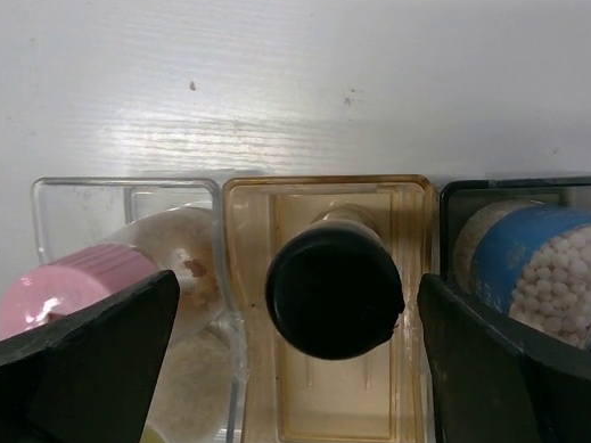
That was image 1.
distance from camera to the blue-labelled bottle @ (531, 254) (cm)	13.5
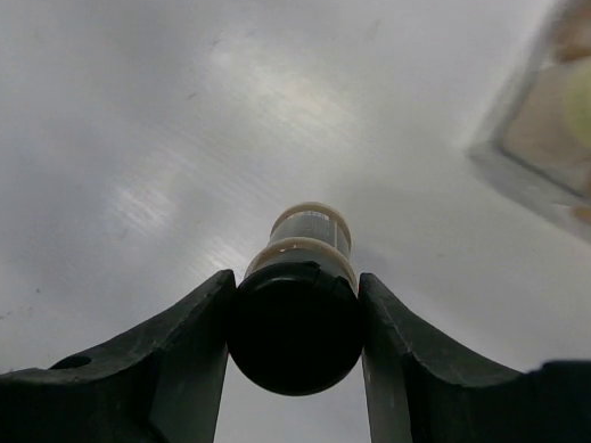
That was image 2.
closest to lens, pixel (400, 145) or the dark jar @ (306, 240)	dark jar @ (306, 240)
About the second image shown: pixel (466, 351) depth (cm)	8.2
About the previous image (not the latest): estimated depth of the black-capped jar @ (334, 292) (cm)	12.9
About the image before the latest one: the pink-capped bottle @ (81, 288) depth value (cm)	13.7
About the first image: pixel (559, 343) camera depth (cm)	8.6
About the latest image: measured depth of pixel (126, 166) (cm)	31.9
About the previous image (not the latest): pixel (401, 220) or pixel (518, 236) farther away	pixel (401, 220)
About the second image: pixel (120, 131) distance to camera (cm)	31.8
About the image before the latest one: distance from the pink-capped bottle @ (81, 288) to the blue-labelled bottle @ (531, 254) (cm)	13.8
